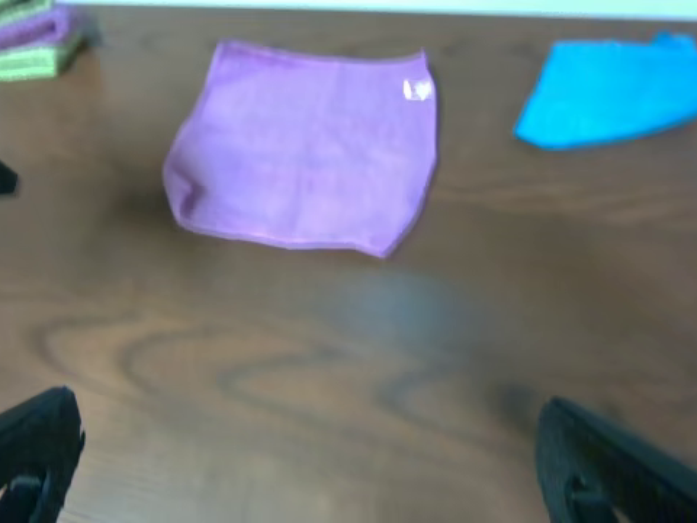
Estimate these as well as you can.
pixel (280, 305) vs pixel (366, 436) nearer camera = pixel (366, 436)
pixel (619, 205) vs pixel (195, 339) farther = pixel (619, 205)
nearer of pixel (3, 394) and pixel (659, 54) = pixel (3, 394)
point-to-point distance pixel (3, 394)–pixel (47, 329) = 0.067 m
range to pixel (47, 329) = 0.428 m
